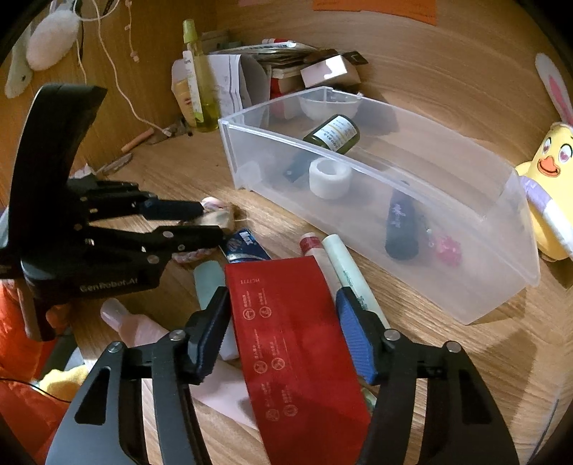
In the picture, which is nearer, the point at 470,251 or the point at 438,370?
the point at 438,370

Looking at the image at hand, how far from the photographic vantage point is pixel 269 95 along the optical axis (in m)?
0.30

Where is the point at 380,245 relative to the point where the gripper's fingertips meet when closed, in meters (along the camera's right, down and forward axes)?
(0.065, -0.031, 0.009)

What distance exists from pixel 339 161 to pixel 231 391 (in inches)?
5.57

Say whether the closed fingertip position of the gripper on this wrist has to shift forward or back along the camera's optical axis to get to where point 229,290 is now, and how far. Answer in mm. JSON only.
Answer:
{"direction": "back", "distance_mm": 20}

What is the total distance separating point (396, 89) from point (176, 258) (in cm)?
38.0

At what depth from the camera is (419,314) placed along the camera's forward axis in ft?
0.41

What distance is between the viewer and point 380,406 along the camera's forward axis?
44 mm

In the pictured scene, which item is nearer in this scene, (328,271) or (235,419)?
(235,419)

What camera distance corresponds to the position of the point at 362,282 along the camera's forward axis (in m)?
0.13

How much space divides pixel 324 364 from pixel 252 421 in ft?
0.17

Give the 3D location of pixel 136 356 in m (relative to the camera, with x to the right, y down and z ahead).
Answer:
(-0.056, 0.046, 0.062)

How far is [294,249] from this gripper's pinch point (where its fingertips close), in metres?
0.05

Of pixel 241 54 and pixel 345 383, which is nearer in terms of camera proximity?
pixel 345 383

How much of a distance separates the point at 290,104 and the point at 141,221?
8.14 inches

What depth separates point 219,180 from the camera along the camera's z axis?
0.783 ft

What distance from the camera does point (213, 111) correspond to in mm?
331

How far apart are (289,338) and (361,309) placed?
0.119 ft

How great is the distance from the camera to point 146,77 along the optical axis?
0.964 ft

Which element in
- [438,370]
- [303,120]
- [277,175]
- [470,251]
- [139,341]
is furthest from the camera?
[303,120]

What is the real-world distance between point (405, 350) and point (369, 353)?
0.01m

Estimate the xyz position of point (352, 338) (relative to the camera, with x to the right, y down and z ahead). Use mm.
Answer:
(31, 44, 87)

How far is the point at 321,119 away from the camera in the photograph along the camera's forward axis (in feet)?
0.85

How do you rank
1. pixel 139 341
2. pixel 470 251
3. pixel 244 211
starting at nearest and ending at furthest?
1. pixel 470 251
2. pixel 139 341
3. pixel 244 211

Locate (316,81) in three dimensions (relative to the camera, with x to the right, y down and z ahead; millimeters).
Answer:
(50, -231, 265)

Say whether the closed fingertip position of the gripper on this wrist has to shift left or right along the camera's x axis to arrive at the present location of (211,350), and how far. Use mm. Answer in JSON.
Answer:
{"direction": "left", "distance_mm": 29}

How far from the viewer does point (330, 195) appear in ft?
0.47
